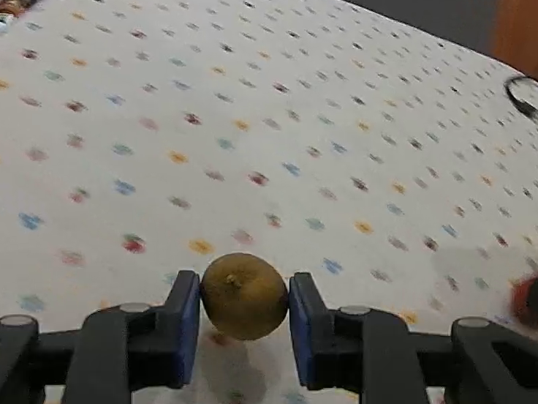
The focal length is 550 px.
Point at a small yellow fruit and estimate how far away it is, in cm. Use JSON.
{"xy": [243, 290], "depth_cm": 14.5}
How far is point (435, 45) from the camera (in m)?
0.499
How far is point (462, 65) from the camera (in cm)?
48.4
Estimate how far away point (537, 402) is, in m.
0.063
